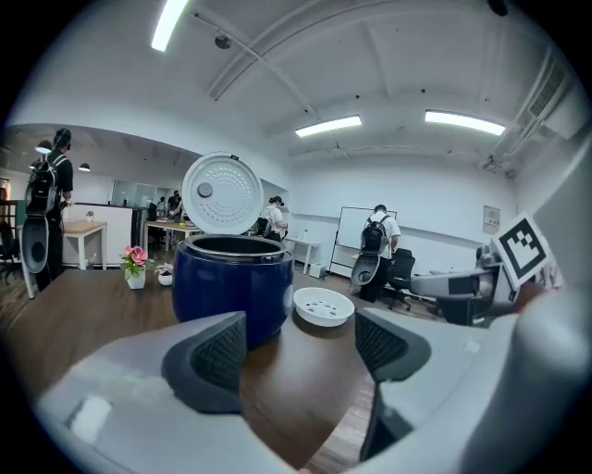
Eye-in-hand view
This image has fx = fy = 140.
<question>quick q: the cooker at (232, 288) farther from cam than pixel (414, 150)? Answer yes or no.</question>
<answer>No</answer>
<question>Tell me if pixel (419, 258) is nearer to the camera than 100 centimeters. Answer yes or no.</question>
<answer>No</answer>
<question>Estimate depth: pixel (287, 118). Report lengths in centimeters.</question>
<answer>Looks like 243.6 centimeters.</answer>
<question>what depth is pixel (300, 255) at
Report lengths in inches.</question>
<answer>156.9 inches or so.</answer>
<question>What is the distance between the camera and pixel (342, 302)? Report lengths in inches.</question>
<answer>About 19.9 inches.</answer>
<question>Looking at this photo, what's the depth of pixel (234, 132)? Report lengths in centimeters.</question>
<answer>235.8 centimeters from the camera.</answer>
